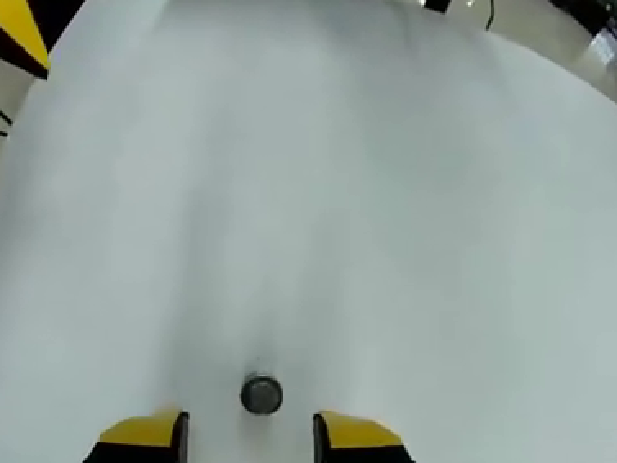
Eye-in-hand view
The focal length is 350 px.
Range to the upright pin near (261, 395), in millimetres? Format: JSON
Answer:
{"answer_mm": 107}
which of point (128, 58) and point (486, 362) does the camera see from farther away
Format: JSON
Answer:
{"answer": "point (128, 58)"}
Could you estimate how far point (161, 252) is from the camera, in millimetres? Format: JSON
Answer:
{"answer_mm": 177}
the camera and point (162, 359) less than 100 mm apart? Format: JSON
Answer:
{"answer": false}
how far away is point (38, 41) from the camera in this shot
(Unit: millimetres) Format: JSON
Answer:
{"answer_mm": 83}
Figure out whether point (151, 257) or point (197, 46) is nearer the camera. Format: JSON
Answer:
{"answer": "point (151, 257)"}
